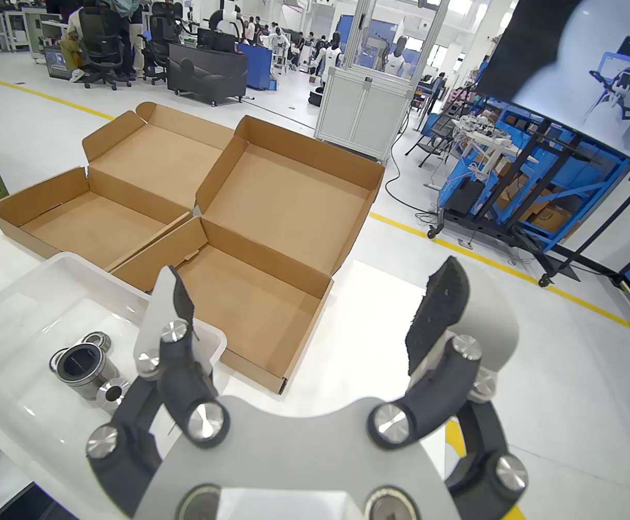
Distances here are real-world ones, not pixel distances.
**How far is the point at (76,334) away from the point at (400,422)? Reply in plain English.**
Roughly 502mm.

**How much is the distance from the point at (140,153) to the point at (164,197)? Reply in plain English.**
It comes to 176mm.

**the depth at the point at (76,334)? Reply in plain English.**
360mm from the camera.

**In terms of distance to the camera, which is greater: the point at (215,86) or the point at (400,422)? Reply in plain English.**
The point at (215,86) lies farther out.

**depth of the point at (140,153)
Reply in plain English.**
Approximately 586mm.

